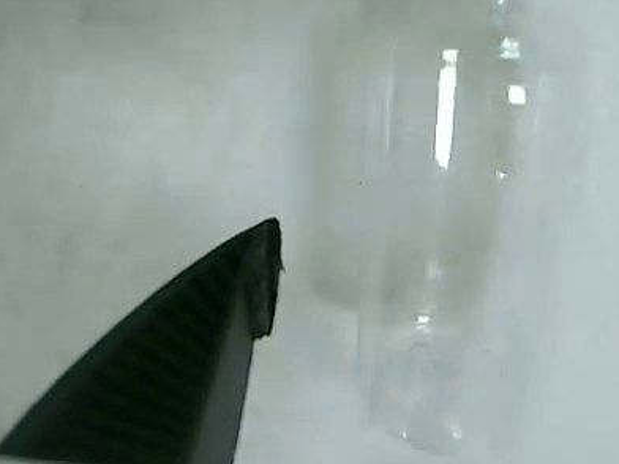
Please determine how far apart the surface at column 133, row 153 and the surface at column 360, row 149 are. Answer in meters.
About 0.056 metres
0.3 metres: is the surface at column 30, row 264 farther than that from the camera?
No
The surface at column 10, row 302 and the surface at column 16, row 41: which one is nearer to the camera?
The surface at column 16, row 41
